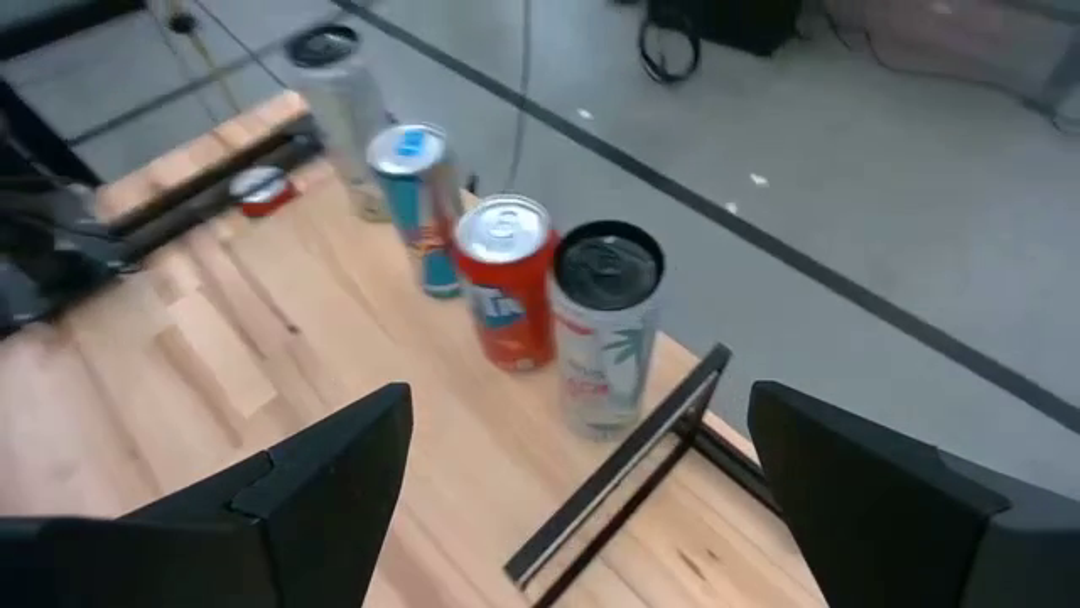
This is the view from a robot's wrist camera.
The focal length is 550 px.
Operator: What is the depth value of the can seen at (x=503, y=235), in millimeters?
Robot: about 316mm
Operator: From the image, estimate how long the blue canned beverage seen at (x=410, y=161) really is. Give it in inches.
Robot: about 5.3in
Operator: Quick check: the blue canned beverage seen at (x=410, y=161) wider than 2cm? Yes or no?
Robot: yes
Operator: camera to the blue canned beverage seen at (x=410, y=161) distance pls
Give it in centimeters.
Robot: about 34.4cm
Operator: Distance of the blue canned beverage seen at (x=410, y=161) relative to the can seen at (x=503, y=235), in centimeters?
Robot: about 8.3cm
